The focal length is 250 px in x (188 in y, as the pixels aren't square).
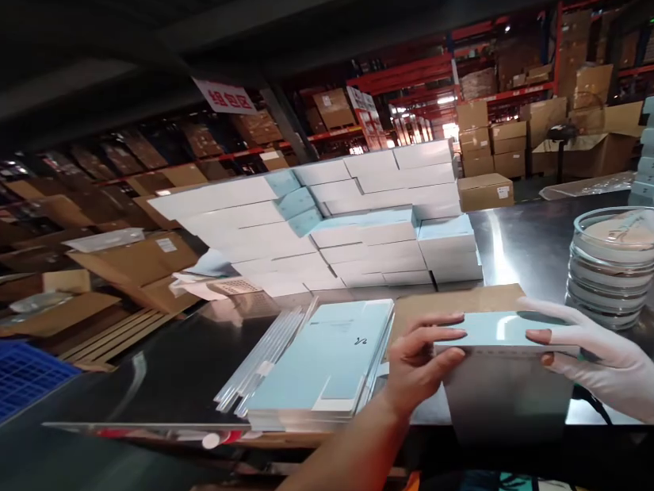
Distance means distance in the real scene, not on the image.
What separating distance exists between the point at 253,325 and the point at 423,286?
0.80 meters

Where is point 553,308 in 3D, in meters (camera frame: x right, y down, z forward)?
(0.222, 0.085, 0.192)

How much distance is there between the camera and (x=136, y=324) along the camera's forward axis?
2789mm

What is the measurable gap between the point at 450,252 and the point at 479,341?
15.86 inches

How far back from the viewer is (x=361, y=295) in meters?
0.84

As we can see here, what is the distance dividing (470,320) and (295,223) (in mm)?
561

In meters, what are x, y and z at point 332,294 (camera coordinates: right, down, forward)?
(0.020, 0.213, 0.871)

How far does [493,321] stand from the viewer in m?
0.23

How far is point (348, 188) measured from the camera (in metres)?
0.79

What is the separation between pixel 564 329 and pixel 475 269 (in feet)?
1.48

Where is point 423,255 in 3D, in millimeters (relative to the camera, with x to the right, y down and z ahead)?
(242, 35, 616)

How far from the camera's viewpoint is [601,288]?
297mm

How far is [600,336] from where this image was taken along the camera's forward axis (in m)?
0.14

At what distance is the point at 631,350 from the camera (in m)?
0.13

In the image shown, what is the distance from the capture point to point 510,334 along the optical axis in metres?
0.20

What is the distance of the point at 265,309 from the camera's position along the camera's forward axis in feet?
3.75

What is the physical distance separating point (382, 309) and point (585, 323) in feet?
1.46
